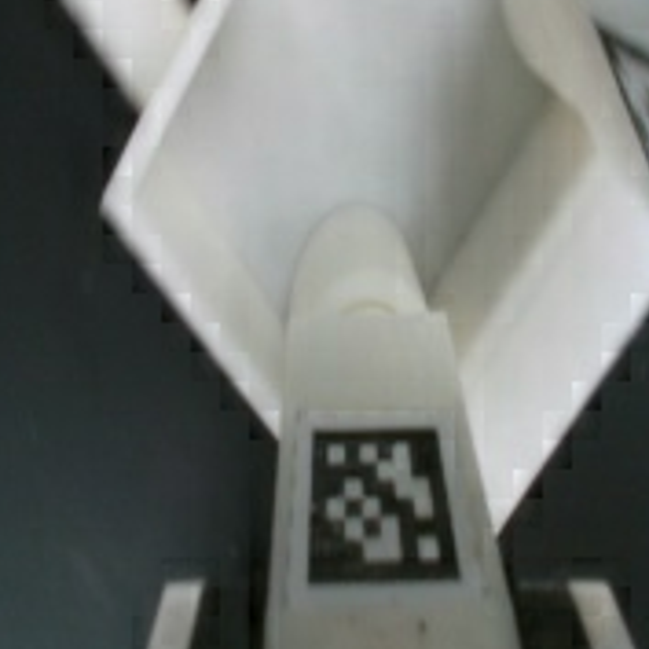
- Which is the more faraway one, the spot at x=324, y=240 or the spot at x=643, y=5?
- The spot at x=324, y=240
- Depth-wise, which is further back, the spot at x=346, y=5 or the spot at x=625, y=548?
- The spot at x=625, y=548
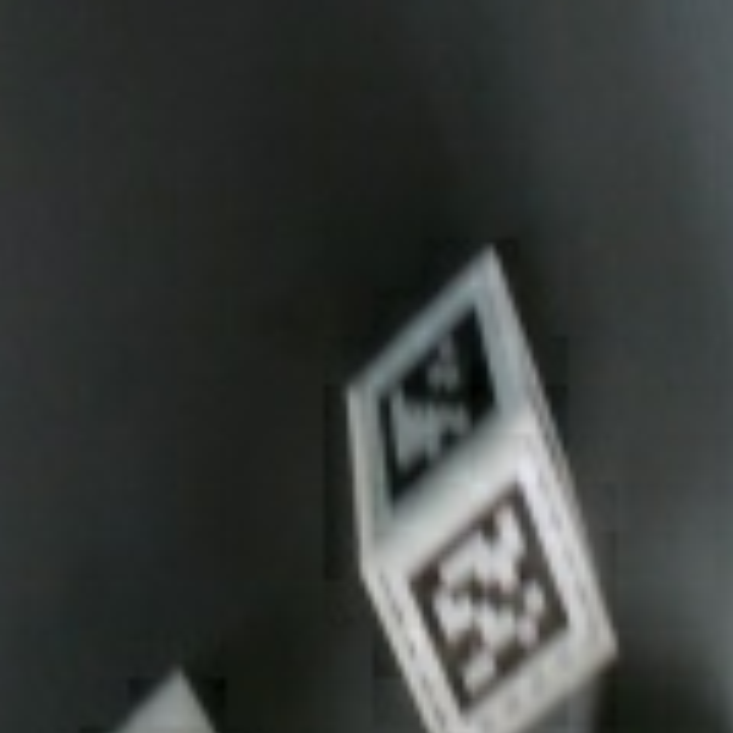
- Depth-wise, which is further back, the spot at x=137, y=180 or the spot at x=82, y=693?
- The spot at x=82, y=693
